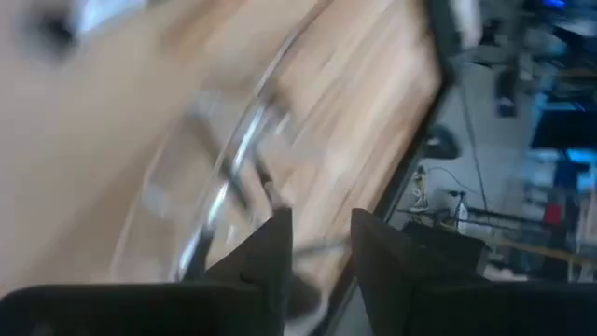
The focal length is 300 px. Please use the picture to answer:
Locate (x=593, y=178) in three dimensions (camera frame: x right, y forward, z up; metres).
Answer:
(3.340, 3.359, -0.106)

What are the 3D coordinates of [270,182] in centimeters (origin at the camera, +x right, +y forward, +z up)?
(-2.3, 27.7, -1.2)

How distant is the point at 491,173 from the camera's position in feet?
11.972

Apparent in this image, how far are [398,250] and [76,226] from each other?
18.8 centimetres

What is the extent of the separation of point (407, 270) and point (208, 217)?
0.195m

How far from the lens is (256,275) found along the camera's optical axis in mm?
60

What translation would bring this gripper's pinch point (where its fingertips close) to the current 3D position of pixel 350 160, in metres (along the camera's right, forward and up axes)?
(0.053, 0.245, 0.029)

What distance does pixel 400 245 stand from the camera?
76 mm

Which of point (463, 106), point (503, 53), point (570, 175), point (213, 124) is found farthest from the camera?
point (570, 175)

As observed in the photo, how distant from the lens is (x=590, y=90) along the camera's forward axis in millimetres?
3360

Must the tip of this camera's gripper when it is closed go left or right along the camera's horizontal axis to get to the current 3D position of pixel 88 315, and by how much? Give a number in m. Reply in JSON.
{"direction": "left", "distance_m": 0.035}

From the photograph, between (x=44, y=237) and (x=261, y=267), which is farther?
(x=44, y=237)

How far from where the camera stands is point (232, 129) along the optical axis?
0.792 feet

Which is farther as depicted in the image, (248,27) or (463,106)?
(463,106)

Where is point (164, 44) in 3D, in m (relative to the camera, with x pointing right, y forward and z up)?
(-0.087, 0.198, 0.082)

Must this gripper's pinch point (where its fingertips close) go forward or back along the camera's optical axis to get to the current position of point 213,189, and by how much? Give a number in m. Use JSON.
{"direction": "forward", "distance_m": 0.127}

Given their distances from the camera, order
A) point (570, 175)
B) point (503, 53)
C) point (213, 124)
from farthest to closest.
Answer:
point (570, 175) → point (503, 53) → point (213, 124)

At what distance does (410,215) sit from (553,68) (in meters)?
2.695

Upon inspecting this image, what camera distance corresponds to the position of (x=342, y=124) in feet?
1.103

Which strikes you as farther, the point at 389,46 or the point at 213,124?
the point at 389,46

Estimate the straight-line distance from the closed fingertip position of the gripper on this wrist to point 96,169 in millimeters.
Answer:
150

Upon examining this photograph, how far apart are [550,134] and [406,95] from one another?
4.527 metres

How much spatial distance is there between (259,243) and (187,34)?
0.605ft

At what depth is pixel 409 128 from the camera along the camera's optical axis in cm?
44.4

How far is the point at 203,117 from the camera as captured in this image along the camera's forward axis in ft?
0.733

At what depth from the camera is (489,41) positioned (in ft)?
7.179

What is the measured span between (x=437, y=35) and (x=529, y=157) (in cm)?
458.4
